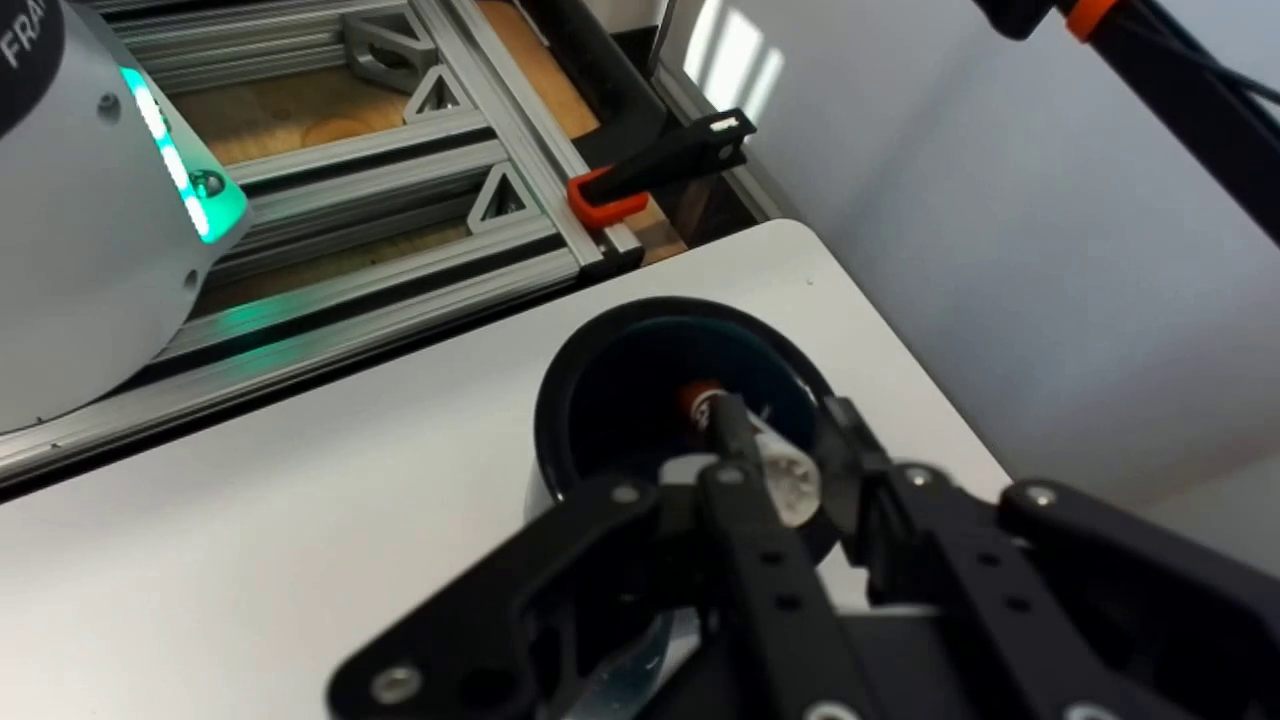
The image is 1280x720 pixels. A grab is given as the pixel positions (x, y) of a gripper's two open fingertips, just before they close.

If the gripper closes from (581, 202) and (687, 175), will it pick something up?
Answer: No

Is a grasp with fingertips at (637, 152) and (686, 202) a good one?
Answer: Yes

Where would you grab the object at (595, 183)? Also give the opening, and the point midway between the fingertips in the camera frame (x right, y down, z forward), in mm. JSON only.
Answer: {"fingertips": [[640, 134], [683, 218]], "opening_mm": 60, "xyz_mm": [9, -101, 394]}

